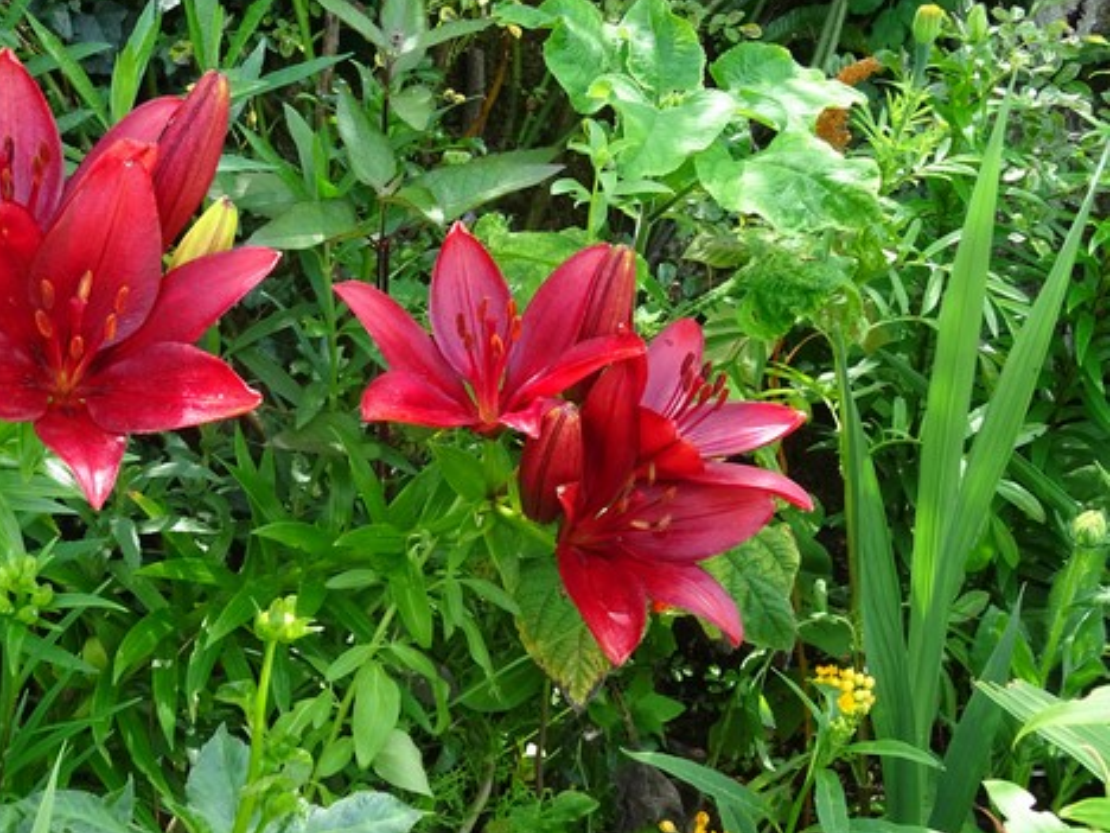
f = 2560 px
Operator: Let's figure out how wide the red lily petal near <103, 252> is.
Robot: approximately 4.6 cm
